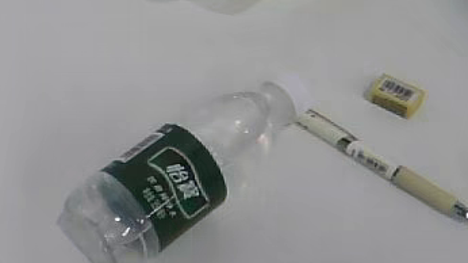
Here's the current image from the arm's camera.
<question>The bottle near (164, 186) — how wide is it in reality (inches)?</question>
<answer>2.2 inches.</answer>
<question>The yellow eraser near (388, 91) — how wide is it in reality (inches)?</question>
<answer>0.9 inches.</answer>
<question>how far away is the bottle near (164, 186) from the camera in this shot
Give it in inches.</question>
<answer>14.4 inches.</answer>
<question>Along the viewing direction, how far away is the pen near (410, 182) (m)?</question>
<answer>0.420 meters.</answer>
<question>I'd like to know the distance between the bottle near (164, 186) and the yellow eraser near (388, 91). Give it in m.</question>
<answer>0.196 meters.</answer>
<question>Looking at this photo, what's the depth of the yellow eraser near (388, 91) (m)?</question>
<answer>0.465 meters.</answer>
